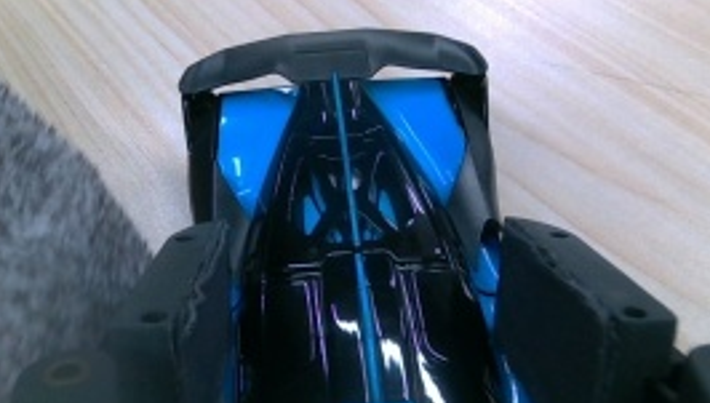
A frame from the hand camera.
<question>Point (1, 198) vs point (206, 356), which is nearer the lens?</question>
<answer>point (206, 356)</answer>
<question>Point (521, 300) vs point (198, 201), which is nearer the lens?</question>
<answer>point (521, 300)</answer>
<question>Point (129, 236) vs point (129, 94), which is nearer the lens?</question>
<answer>point (129, 236)</answer>
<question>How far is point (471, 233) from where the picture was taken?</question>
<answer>Approximately 9.9 cm.</answer>
